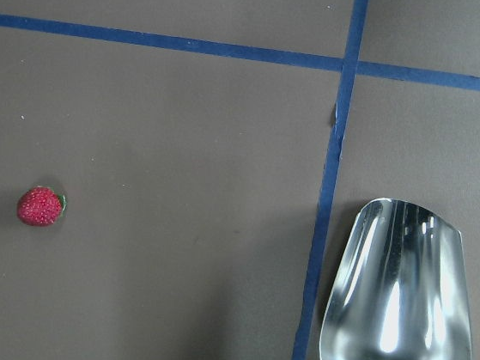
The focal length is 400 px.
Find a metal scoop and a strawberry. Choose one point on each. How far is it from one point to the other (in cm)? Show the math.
Metal scoop: at (399, 284), depth ~ 27.8 cm
Strawberry: at (39, 206), depth ~ 30.1 cm
Difference in the image plane ~ 26.6 cm
Depth difference = 30.1 - 27.8 = 2.3 cm
Distance = sqrt(difference in the image plane**2 + depth difference**2) = sqrt(26.6**2 + 2.3**2) = 26.7 cm
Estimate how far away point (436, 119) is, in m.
0.29
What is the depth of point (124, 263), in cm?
31.9
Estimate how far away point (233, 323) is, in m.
0.31
